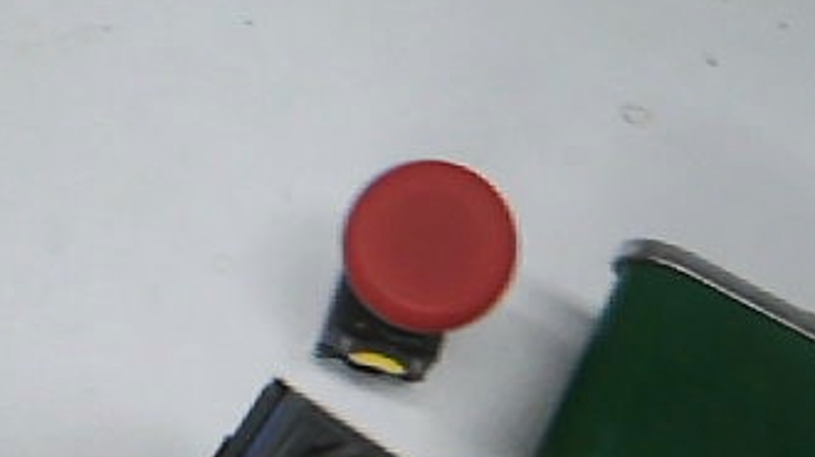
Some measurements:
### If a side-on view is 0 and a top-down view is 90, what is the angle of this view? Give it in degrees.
71°

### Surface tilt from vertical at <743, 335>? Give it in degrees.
90°

